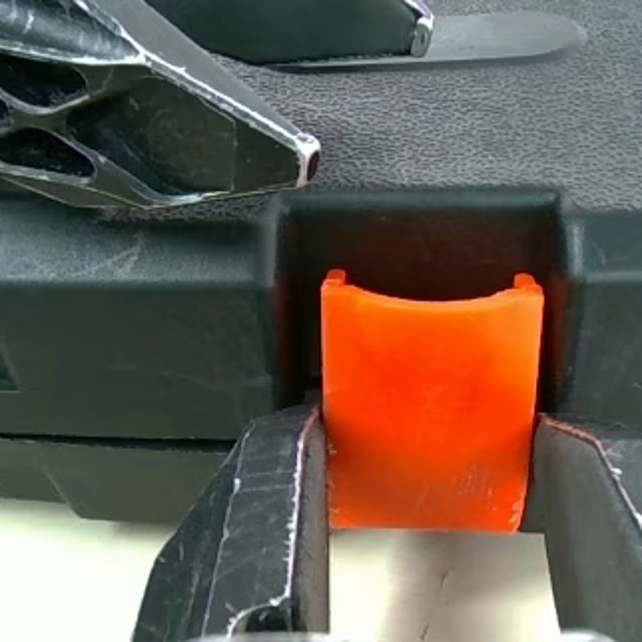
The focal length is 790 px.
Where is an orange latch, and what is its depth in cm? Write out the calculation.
Location: (427, 379)
Edge pixels: (323, 399), (534, 404)
Size in the image = √((534 − 323)² + (404 − 399)²) = 211 px
Actual size ≈ 2.8 cm
Depth = focal length × actual size ÷ size in the image = 790 × 2.8 ÷ 211 = 10.5 cm
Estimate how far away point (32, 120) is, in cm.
8.4
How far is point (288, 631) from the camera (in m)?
0.062
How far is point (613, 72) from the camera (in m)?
0.123
